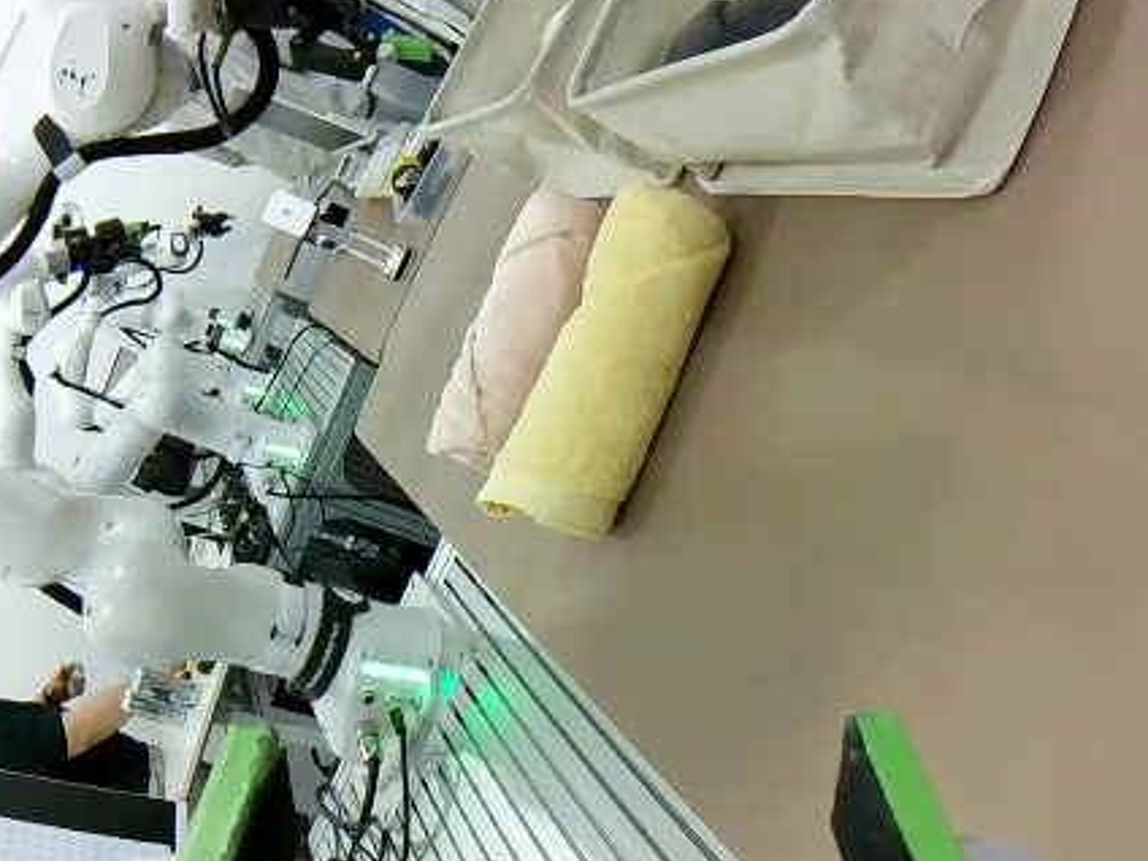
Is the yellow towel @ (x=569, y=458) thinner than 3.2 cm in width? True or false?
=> False
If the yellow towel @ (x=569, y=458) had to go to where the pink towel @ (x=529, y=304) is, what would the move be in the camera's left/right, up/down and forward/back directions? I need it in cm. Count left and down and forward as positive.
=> [3.0, -11.7, 13.9]
